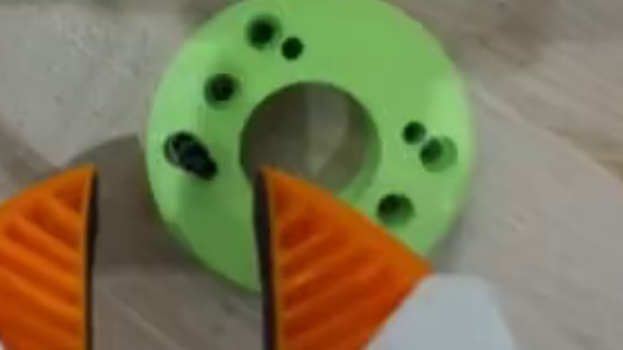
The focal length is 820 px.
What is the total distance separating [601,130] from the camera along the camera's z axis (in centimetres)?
25.6

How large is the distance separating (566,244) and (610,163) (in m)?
0.027

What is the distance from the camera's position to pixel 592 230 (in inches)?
10.28

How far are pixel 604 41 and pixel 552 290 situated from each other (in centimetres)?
7.5

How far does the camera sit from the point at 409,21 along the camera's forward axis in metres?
0.223

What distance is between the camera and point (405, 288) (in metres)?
0.170

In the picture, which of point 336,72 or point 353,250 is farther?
point 336,72

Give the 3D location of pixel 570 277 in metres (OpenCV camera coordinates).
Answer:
(0.076, 0.031, 0.263)

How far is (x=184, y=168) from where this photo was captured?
22.2 centimetres

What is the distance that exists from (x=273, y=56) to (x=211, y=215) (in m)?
0.047

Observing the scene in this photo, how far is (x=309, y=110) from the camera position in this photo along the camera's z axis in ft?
0.792

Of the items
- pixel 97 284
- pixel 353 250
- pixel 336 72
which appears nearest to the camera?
pixel 353 250

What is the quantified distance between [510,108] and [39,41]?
13.9cm

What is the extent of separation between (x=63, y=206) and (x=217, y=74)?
0.209ft

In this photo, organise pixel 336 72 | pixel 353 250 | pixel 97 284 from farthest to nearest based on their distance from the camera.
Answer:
1. pixel 97 284
2. pixel 336 72
3. pixel 353 250

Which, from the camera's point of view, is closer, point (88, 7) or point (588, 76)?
point (88, 7)

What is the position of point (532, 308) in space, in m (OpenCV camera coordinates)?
(0.065, 0.040, 0.263)

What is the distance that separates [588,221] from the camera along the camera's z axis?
0.854ft

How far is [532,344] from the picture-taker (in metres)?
0.266

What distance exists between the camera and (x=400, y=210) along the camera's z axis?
23.5 cm

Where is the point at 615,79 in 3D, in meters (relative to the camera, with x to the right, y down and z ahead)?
(0.085, -0.028, 0.254)

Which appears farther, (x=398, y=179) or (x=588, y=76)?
(x=588, y=76)

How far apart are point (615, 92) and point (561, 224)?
4.1 centimetres
